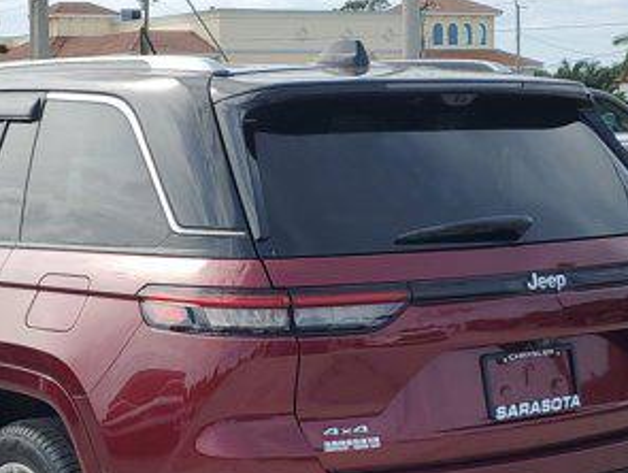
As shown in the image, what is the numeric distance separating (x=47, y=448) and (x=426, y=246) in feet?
3.90

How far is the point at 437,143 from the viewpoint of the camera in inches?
170

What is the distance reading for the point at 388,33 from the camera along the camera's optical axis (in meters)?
79.4

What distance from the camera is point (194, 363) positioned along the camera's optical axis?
12.5 ft

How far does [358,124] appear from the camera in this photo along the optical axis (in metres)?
4.21

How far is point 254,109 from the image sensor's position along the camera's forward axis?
161 inches

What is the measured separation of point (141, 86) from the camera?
14.4 ft

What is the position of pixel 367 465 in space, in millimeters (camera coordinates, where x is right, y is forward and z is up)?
(134, 3841, -576)

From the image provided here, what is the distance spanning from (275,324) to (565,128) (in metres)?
1.36

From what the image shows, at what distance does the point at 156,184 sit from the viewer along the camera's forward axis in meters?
4.15

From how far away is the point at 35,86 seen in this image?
190 inches

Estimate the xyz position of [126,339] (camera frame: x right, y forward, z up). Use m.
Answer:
(-0.49, 3.96, -0.27)

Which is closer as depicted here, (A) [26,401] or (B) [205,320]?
(B) [205,320]

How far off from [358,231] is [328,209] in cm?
10

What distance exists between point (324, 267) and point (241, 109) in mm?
516

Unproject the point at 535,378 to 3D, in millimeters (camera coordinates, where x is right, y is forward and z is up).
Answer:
(597, 4154, -383)

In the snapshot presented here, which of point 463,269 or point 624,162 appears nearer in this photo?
point 463,269

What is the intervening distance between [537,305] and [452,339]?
31 centimetres

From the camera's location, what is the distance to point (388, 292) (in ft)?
12.8

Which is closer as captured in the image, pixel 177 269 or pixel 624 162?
pixel 177 269

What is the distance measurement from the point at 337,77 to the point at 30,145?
107 cm
